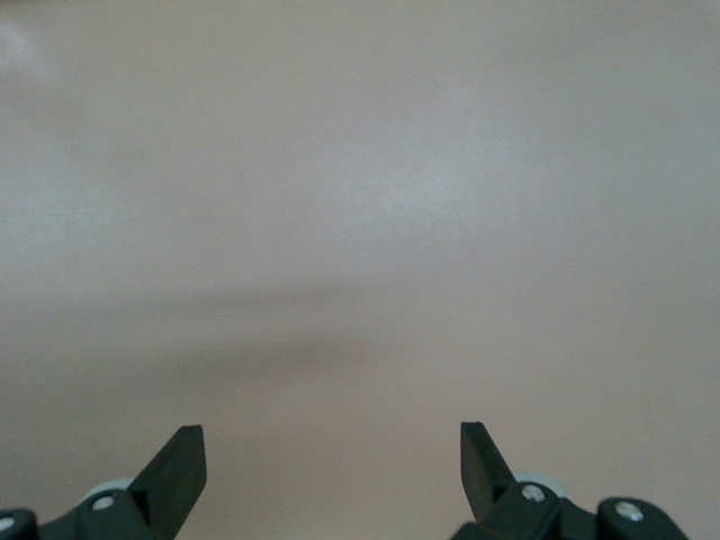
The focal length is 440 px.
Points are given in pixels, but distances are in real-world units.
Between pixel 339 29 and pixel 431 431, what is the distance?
1.985 feet

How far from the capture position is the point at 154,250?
63.6cm

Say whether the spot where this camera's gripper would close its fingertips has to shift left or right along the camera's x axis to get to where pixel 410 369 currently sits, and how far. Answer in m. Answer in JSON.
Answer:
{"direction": "right", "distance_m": 0.082}

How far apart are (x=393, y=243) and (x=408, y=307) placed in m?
0.098

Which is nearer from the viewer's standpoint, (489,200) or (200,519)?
(489,200)

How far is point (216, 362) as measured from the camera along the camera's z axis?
653 mm

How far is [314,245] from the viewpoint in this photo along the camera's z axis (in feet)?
2.093

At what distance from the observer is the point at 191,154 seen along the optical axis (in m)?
0.623

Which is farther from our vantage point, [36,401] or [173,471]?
[36,401]

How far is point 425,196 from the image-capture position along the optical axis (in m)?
0.633

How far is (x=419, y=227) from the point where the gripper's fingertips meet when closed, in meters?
0.498

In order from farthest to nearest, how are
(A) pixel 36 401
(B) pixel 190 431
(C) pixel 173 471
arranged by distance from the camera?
(A) pixel 36 401, (B) pixel 190 431, (C) pixel 173 471

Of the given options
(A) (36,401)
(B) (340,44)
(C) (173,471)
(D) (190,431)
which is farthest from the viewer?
(A) (36,401)

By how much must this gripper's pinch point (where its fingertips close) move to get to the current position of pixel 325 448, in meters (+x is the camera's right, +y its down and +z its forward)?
(-0.046, 0.212, 0.505)

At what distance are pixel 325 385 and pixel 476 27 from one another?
562 millimetres

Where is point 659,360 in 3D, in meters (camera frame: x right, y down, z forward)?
(0.455, 0.136, 0.660)

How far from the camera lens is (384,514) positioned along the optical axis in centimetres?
68.1

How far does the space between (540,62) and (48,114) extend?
70.5 cm

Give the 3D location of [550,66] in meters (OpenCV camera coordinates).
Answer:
(0.268, -0.292, 0.615)

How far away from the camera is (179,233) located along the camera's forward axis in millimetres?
634

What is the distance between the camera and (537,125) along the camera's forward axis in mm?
624

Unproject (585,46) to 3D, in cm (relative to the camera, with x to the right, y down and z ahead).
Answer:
(31.7, -32.0, 61.3)

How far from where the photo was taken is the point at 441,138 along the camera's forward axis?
625mm

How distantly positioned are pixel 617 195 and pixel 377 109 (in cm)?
37.2

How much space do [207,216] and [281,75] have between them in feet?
0.745

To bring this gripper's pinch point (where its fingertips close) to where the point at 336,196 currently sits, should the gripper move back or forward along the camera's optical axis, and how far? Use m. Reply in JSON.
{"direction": "forward", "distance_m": 0.468}

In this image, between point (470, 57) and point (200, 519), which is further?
point (200, 519)
